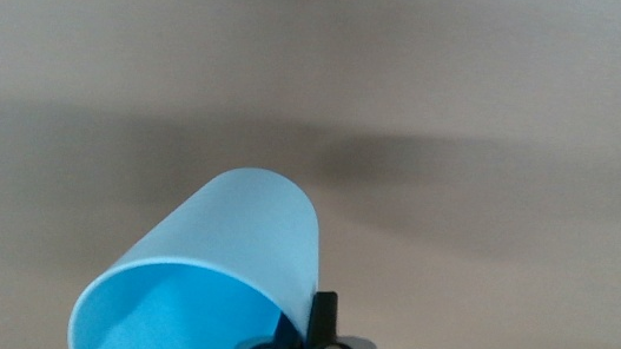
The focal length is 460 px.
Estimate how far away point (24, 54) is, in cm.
25.2
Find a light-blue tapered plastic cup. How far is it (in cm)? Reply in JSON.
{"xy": [206, 285], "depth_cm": 20.5}
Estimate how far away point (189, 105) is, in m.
0.252
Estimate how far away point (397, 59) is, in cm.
22.6
